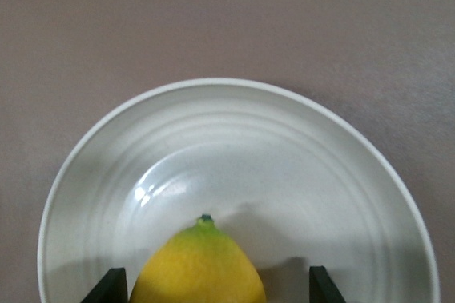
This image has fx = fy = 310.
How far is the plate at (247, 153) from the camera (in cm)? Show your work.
Physical size ≈ 18.0 cm
Edges: (55, 181), (430, 241)
Size in the image = √((430 - 55)² + (241 - 181)²) = 380 px
Distance = focal length × physical size / size in the image = 310 × 18.0 / 380 = 14.7 cm
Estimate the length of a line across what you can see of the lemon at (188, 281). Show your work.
Physical size ≈ 5.2 cm
Edges: (136, 281), (260, 281)
Size in the image = 260 - 136 = 124 px
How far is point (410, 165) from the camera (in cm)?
15.2
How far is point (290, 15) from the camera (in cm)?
16.1
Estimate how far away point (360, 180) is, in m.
0.143
